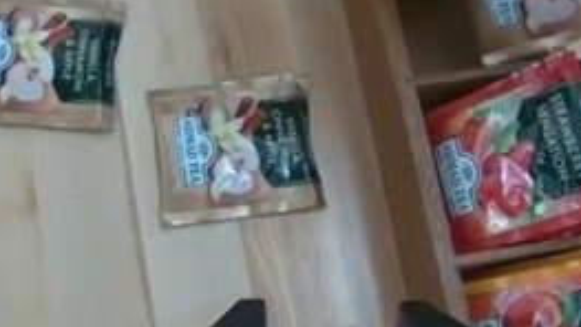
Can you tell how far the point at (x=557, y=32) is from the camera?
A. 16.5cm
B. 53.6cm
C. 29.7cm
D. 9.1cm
C. 29.7cm
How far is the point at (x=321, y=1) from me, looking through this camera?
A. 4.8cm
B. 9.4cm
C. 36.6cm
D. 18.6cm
C. 36.6cm
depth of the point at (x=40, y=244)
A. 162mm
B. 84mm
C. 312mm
C. 312mm
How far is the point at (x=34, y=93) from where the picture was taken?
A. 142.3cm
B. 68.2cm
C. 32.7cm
C. 32.7cm
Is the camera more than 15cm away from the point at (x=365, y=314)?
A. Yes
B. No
A. Yes
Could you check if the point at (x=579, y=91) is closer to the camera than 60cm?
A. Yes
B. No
A. Yes
